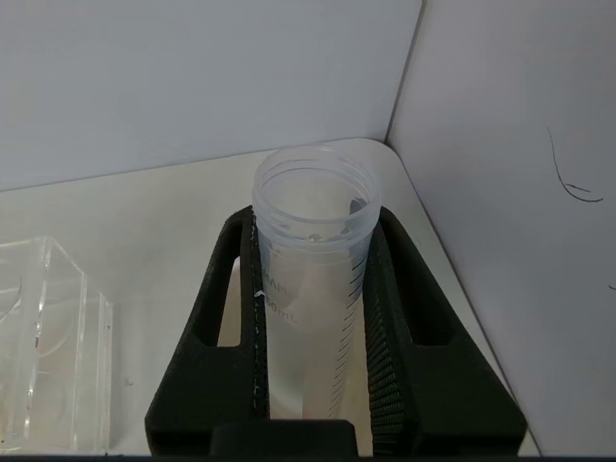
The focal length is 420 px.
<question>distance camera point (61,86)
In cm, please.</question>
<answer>21.9 cm</answer>
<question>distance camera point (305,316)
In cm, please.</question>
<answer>12.0 cm</answer>
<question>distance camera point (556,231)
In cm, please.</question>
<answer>16.7 cm</answer>
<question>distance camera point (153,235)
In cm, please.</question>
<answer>25.5 cm</answer>
